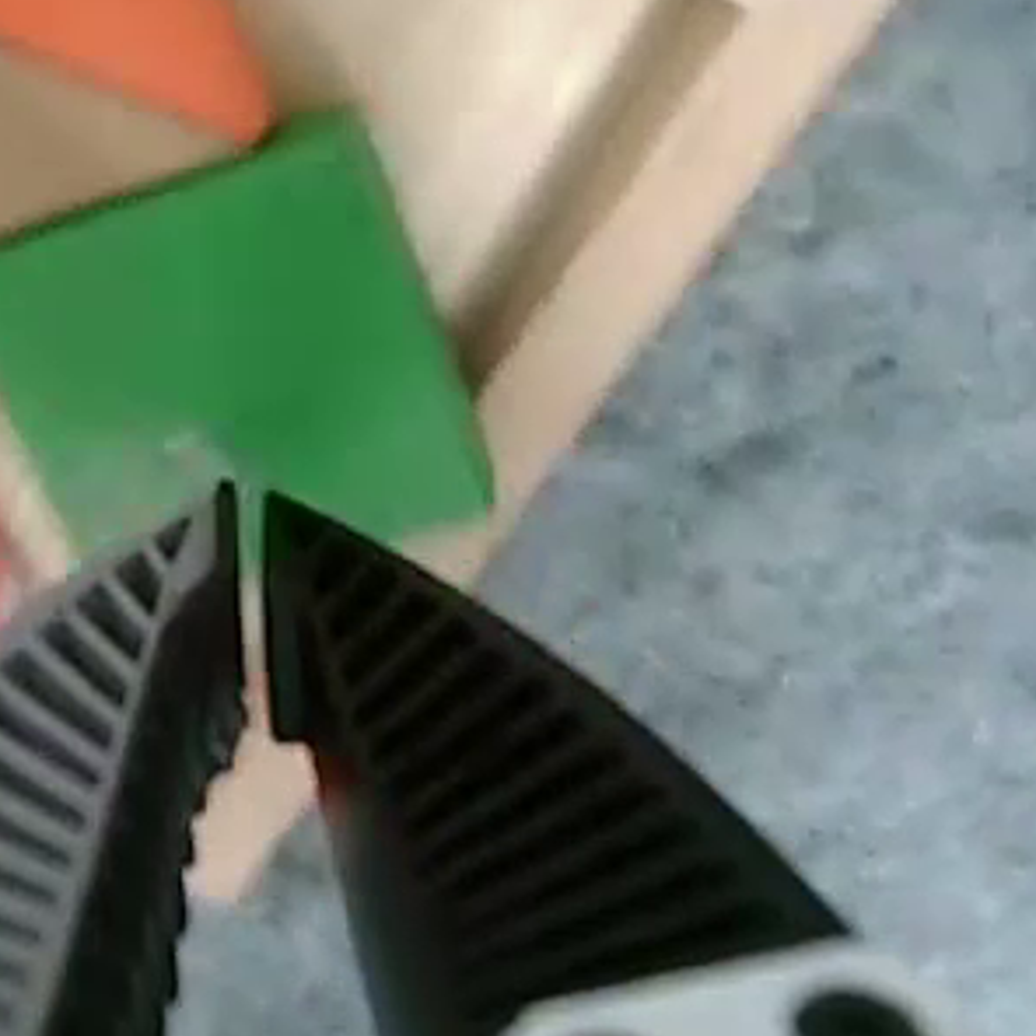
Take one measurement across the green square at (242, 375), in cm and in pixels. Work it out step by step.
Actual size: about 3.6 cm
Edge pixels: (25, 460), (433, 301)
Apparent size = sqrt((433 - 25)^2 + (460 - 301)^2) = 438 px
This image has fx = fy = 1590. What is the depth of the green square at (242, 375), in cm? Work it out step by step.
Distance = focal length * actual size / apparent size = 1590 * 3.6 / 438 = 13.1 cm
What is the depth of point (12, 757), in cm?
9.4
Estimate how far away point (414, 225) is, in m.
0.127
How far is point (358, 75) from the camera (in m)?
0.118
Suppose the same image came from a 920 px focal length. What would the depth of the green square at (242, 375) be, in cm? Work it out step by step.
Distance = focal length * actual size / apparent size = 920 * 3.6 / 438 = 7.6 cm
